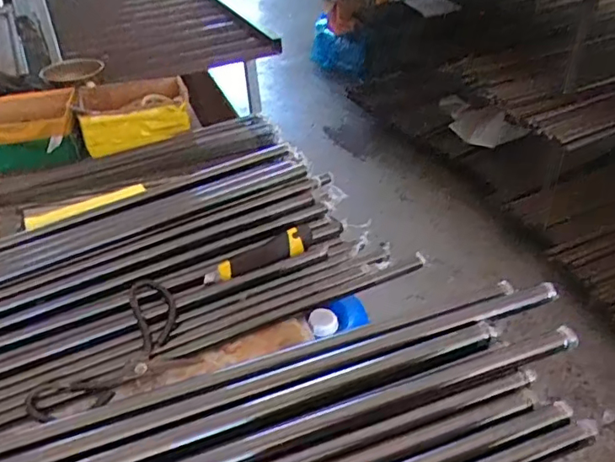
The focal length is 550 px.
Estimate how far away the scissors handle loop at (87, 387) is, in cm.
60.4
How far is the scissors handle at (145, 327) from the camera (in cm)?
67.8
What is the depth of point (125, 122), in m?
1.072
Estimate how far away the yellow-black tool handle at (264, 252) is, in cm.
76.3
